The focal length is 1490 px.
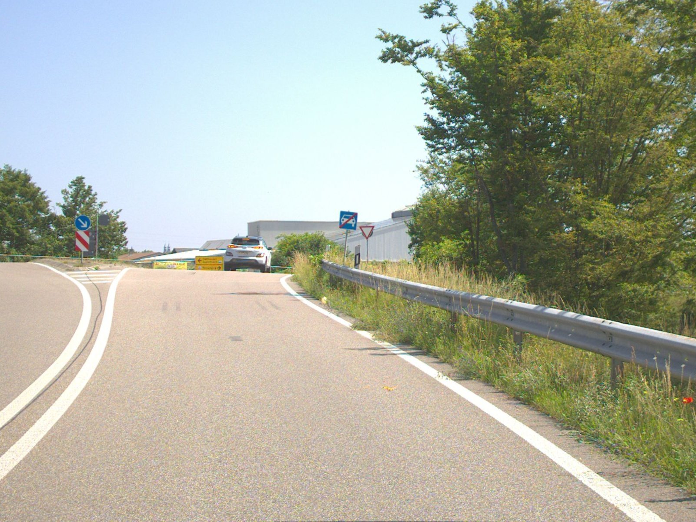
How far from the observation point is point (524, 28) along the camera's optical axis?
34940 mm

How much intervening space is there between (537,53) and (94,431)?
26.2 m

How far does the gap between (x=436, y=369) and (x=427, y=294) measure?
6.95m

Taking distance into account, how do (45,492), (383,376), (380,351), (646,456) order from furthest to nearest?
(380,351), (383,376), (646,456), (45,492)

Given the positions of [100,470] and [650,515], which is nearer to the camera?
[650,515]

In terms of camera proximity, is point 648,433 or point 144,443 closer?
point 648,433

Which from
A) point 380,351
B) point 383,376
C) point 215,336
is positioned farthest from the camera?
point 215,336

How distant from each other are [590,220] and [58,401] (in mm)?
20050

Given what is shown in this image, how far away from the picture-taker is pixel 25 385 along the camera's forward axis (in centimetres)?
1513

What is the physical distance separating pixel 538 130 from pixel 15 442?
83.4ft

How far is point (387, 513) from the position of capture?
820 cm

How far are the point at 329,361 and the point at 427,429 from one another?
6.40 metres

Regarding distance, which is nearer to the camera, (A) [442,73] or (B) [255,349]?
(B) [255,349]

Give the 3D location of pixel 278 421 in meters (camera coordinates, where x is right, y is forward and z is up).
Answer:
(-0.58, 12.36, -1.32)

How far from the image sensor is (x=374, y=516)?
26.9ft

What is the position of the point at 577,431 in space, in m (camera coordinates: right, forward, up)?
(1.77, 11.49, -1.31)

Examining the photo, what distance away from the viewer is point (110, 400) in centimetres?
1383

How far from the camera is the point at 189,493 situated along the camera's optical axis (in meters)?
8.95

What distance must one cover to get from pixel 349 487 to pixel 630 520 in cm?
188

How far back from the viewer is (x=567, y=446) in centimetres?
1070

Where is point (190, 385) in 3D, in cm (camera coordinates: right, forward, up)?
(-160, 1520, -126)

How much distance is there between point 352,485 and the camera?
916cm

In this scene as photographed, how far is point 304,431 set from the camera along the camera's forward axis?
11.7 m
